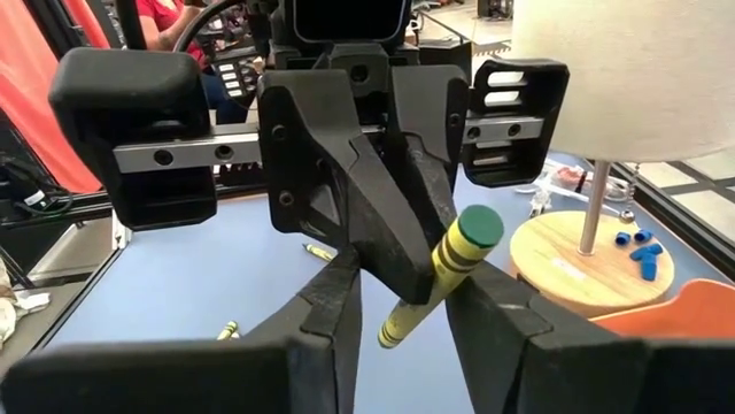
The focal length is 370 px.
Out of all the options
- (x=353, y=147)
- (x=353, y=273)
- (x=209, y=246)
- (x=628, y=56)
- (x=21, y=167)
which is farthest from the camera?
(x=21, y=167)

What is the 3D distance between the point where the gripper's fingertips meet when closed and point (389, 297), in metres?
0.302

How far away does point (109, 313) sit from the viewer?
1.465 ft

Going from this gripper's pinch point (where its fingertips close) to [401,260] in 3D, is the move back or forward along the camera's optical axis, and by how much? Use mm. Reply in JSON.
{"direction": "back", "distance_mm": 18}

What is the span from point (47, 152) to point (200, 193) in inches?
108.88

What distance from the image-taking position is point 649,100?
0.712 feet

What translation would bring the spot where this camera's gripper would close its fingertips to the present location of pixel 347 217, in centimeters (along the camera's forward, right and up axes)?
(0.4, -1.6, 1.5)

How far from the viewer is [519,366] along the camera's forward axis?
6.1 cm

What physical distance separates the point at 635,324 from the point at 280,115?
328 millimetres

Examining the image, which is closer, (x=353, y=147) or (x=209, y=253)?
(x=353, y=147)

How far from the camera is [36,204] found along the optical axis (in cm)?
67.8

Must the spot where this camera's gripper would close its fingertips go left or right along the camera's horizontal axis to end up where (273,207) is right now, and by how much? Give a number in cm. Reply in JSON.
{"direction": "left", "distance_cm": 4.3}

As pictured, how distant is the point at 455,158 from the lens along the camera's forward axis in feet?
0.455

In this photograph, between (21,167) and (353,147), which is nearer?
(353,147)

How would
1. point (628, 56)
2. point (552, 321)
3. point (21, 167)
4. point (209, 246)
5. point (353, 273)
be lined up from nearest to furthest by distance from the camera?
point (552, 321)
point (353, 273)
point (628, 56)
point (209, 246)
point (21, 167)

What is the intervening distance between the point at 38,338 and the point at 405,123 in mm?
532

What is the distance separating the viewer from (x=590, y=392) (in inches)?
1.76

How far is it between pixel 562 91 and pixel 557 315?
0.127m

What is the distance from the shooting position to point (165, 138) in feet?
0.439

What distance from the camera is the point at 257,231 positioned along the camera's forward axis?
1.792ft

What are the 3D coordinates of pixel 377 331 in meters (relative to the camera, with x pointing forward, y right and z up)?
(0.364, 0.011, -0.123)

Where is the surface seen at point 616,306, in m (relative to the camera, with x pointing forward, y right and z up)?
(0.308, 0.208, -0.084)

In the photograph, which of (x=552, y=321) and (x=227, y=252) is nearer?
(x=552, y=321)

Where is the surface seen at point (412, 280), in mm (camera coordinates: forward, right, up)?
(88, 11, -18)

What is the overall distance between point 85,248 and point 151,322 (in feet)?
6.877

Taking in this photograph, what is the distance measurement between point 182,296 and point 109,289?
4.64 inches

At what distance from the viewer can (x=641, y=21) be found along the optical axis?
0.203 metres
